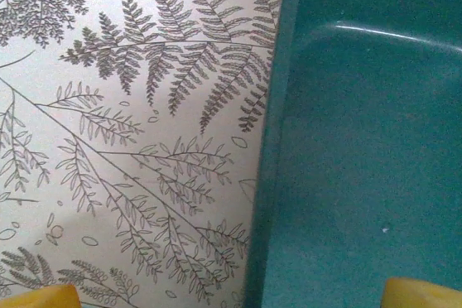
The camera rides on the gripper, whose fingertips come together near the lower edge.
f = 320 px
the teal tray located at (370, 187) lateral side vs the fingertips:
right
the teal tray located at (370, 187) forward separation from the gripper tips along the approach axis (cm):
8.5
